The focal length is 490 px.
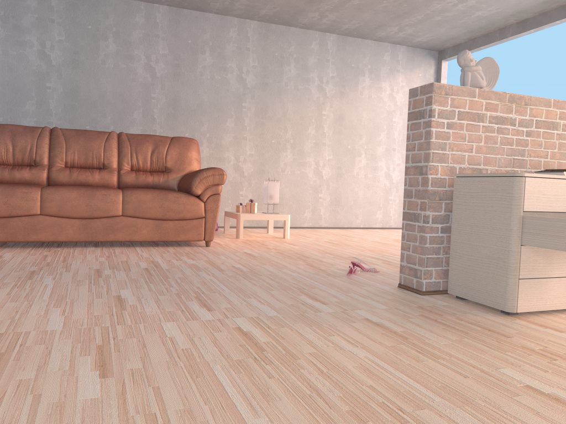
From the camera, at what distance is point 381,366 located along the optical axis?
4.71 ft

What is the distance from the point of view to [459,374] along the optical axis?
55.1 inches

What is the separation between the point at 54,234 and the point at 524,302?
3.08m

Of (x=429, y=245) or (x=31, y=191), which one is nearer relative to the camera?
(x=429, y=245)

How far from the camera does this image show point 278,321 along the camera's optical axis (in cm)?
187

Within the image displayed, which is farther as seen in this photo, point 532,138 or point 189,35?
point 189,35

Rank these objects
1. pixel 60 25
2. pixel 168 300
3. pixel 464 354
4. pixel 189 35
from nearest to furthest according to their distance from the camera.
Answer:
pixel 464 354, pixel 168 300, pixel 60 25, pixel 189 35

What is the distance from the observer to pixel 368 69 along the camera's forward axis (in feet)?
21.0

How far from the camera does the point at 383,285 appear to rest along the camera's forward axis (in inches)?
105

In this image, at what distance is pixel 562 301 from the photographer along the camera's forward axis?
2.18 metres

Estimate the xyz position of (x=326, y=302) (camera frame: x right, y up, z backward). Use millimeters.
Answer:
(197, -410, -2222)

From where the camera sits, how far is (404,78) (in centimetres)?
661

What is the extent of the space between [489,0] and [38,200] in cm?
457

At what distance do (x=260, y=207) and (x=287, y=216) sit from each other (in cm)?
113

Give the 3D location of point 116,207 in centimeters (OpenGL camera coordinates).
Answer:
(-126, 3, -371)

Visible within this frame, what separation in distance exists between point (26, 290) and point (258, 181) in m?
3.89

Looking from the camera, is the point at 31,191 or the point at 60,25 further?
the point at 60,25

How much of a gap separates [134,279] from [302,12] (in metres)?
4.01

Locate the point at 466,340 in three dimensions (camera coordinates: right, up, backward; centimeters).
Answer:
(65, -45, -172)

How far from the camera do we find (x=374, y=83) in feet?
21.1

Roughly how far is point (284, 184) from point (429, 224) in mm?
3717

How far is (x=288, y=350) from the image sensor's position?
1.55 m

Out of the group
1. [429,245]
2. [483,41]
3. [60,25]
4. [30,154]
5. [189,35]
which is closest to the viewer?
[429,245]
